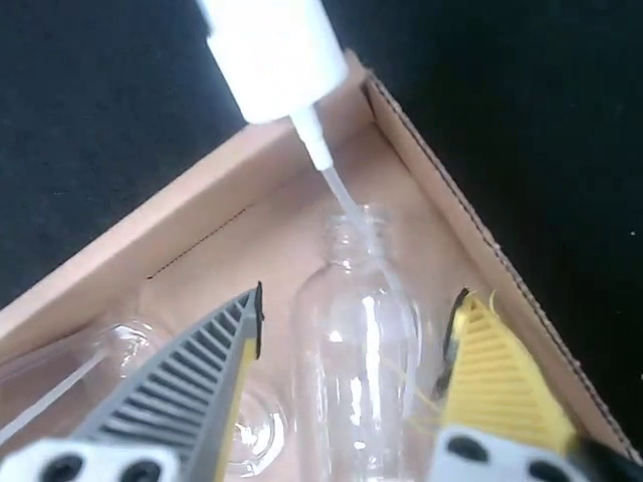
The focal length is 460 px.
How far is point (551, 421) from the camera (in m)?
0.08
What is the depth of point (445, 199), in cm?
12.0
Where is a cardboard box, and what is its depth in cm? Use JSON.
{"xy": [235, 223], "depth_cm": 16.6}
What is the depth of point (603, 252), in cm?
14.1
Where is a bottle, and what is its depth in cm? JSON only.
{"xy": [354, 346], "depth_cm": 15.0}
